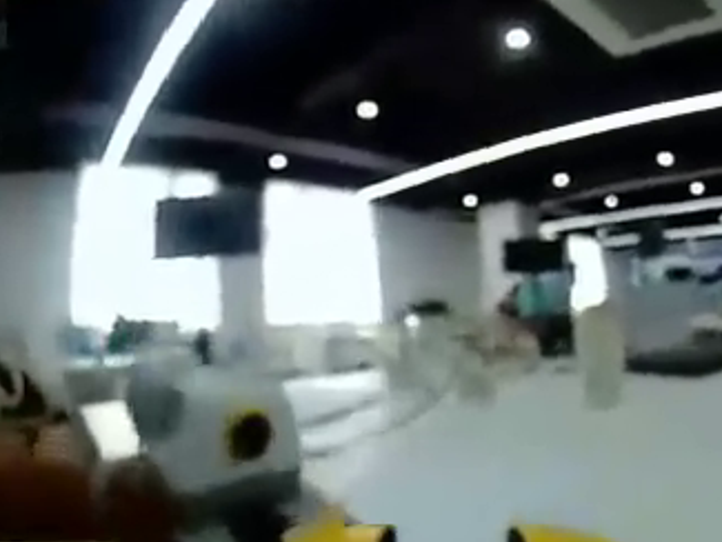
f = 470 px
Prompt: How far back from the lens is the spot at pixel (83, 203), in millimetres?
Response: 4118

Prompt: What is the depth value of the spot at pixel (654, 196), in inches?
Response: 192.6

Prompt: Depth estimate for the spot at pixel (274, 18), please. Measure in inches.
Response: 114.3

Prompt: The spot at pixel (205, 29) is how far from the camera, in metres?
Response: 2.936

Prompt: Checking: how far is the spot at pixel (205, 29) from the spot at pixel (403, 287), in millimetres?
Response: 3798

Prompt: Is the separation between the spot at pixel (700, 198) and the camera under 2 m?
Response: No

